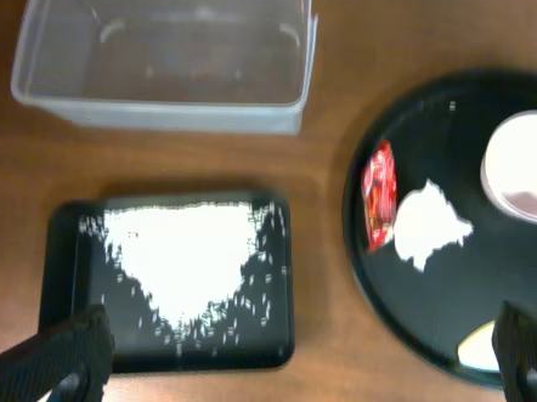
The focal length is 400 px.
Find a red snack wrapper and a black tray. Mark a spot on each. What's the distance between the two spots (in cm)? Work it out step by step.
Red snack wrapper: pixel (379, 177), depth ≈ 43.3 cm
Black tray: pixel (244, 341), depth ≈ 43.0 cm
Offset across the image ≈ 23.2 cm
Depth offset = 43.3 - 43.0 = 0.3 cm
Distance = sqrt(offset across the image^2 + depth offset^2) = sqrt(23.2^2 + 0.3^2) = 23.2 cm
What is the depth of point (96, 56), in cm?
52.2
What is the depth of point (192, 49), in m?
0.52
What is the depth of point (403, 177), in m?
0.47
